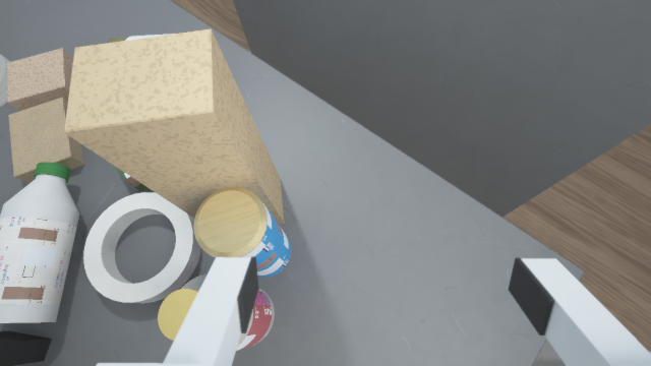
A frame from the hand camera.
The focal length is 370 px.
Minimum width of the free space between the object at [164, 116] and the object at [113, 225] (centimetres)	1.6
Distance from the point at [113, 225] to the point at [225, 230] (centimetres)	19.4
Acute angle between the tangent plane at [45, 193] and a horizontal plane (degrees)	47
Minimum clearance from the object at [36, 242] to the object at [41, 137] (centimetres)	0.8
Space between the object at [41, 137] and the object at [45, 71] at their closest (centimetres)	0.7
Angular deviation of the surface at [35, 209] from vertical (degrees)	61
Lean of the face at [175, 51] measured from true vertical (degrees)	90
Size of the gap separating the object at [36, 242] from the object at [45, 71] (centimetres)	9.9
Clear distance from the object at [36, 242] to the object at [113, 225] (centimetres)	1.5
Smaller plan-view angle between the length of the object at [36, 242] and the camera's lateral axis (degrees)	89
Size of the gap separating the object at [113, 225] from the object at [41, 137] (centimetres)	8.1
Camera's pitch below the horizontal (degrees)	70
